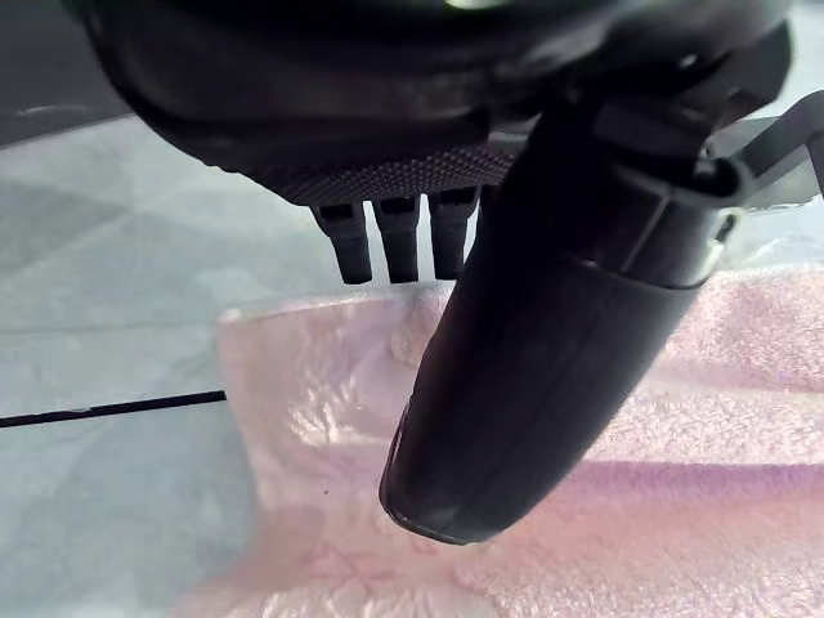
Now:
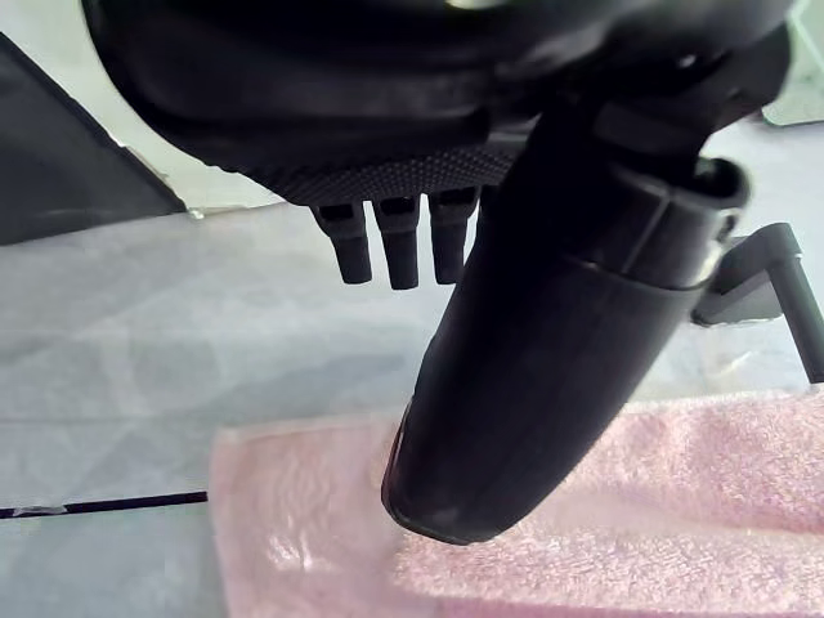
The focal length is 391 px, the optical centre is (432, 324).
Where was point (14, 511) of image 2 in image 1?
[40, 417]
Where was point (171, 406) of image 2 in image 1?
[181, 308]
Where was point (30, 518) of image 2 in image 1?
[58, 421]
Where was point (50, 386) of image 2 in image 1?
[55, 296]
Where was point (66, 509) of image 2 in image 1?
[92, 411]
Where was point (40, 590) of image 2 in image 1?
[70, 489]
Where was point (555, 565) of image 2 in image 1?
hidden
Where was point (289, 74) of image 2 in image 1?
on the gripper
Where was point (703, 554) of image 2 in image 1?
[745, 411]
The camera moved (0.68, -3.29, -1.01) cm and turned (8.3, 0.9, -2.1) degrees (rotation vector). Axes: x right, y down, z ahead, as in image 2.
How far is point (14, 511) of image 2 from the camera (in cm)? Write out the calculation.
Match in image 1: (40, 417)
Lens distortion: too large to triangulate
Depth by eye ≈ 23.1 cm
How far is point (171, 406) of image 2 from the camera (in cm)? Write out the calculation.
Match in image 1: (181, 308)
Lens distortion: small
Without the rotation = (181, 308) rotated by (-8.3, -0.9, 2.1) degrees = (171, 355)
Disparity in y = 355 - 406 = -51 px
Pixels from centre = 355 - 324 = 31 px
Depth = (focal length × move down - pixels from centre × move ahead) / disparity = (391 × (-3.29) - 31 × (-1.01)) / (-51) = (-1286.39 - (-31.31)) / (-51) = -1255.08 / (-51) = 24.6 cm
